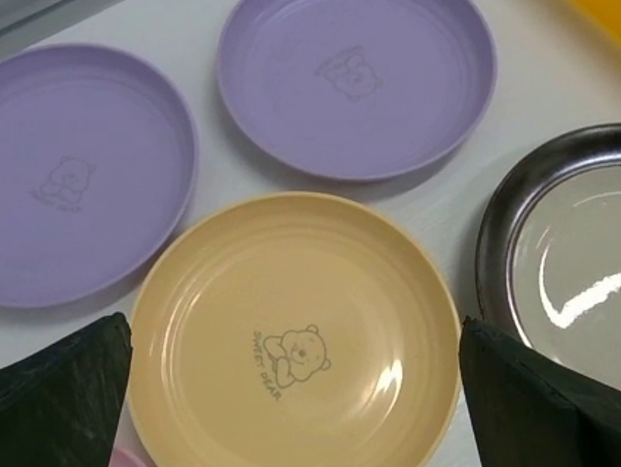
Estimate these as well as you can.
(1) How far does the camera sit from the surface at [41, 276]? Give it in inches.
Solution: 14.9 inches.
(2) How far does the camera sit from the surface at [2, 422]? Give it in inches.
Solution: 3.4 inches.
(3) How far does the camera sit from the surface at [548, 103]? Give it in inches.
Solution: 16.6 inches.
(4) How far does the camera sit from the surface at [445, 428]? Give it in inches.
Solution: 12.4 inches.
(5) How far does the camera sit from the surface at [521, 16]? Give it in inches.
Solution: 17.9 inches.
(6) How far does the camera sit from the surface at [508, 298]? Give it in inches.
Solution: 13.6 inches.
(7) From the viewpoint of this shot, is the surface at [577, 294] under 5.7 inches away?
Solution: No.
(8) Length of the straight line joining the surface at [548, 103] and the surface at [2, 422]? Give it in inches.
Solution: 16.5 inches.
